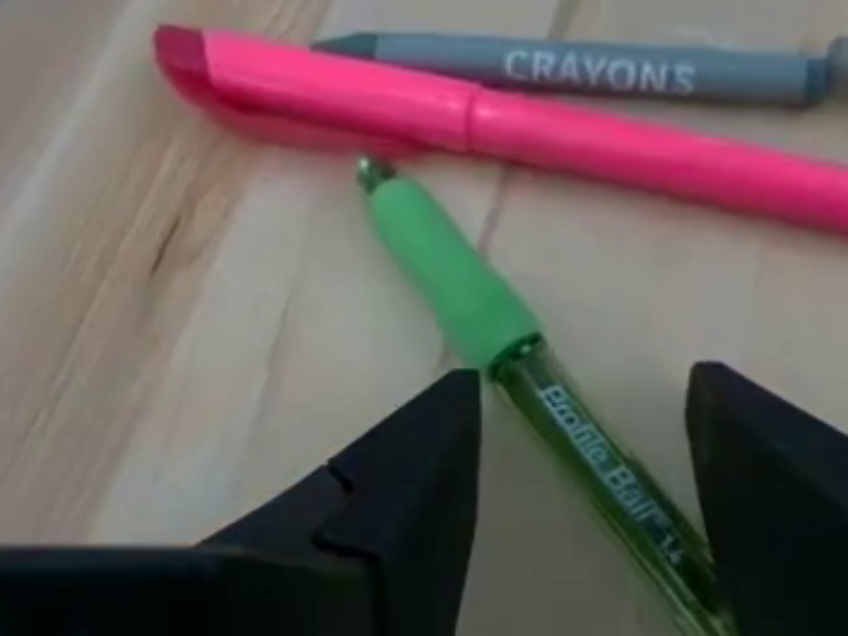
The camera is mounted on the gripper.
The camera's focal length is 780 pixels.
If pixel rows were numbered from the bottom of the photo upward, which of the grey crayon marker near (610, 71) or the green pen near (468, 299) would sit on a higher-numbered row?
the grey crayon marker
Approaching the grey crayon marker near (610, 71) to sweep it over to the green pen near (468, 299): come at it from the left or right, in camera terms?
right
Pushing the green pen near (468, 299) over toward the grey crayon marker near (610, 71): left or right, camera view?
right
